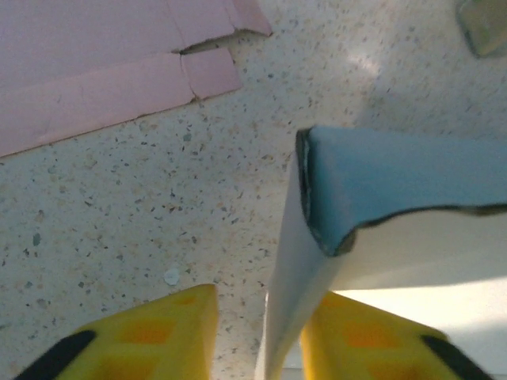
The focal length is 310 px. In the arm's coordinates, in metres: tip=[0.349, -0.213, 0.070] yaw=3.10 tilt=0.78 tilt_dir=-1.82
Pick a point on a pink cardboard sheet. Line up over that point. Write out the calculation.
Pink cardboard sheet: pixel (89, 65)
Where the gripper would land: (234, 294)
Offset right in the picture ≈ -0.079 m
Offset up in the picture ≈ 0.111 m
Picture right, in the arm's axes = (cos(yaw), sin(yaw)) = (cos(3.10), sin(3.10)) = (-0.999, 0.042)
Picture up, in the arm's axes = (-sin(yaw), cos(yaw)) = (-0.042, -0.999)
Move = offset right × picture right + offset up × picture up = -0.079 × (-0.999, 0.042) + 0.111 × (-0.042, -0.999) = (0.074, -0.114) m
Target = tip + move = (0.349, -0.213) + (0.074, -0.114) = (0.423, -0.327) m
Length of the move = √(0.074² + (-0.114)²) = 0.136 m
Already lined up (within 0.02 m)? 0.136 ≥ 0.02, so no
